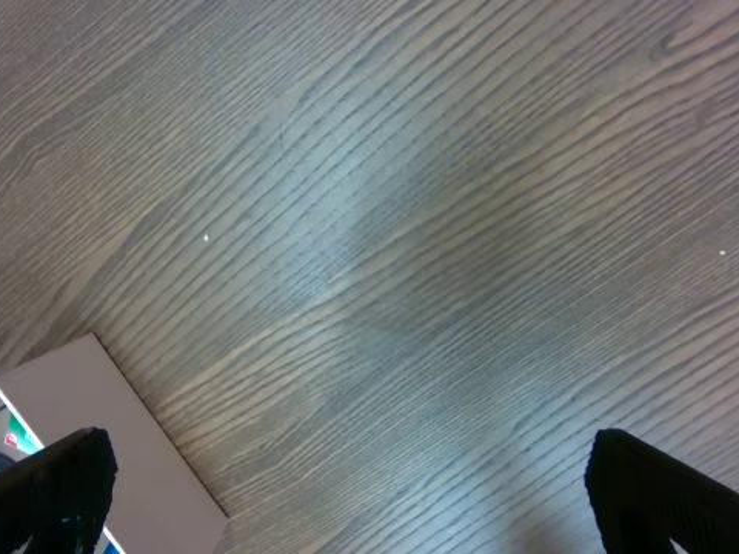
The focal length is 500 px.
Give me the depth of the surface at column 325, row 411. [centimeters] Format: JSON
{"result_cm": 38.0}
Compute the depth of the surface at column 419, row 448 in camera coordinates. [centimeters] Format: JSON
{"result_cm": 38.2}
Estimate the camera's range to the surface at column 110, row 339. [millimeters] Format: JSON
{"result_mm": 379}
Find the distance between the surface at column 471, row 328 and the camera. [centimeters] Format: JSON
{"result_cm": 36.5}
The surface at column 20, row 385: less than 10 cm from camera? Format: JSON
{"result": false}
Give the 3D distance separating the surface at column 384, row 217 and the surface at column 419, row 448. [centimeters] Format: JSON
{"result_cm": 17.7}
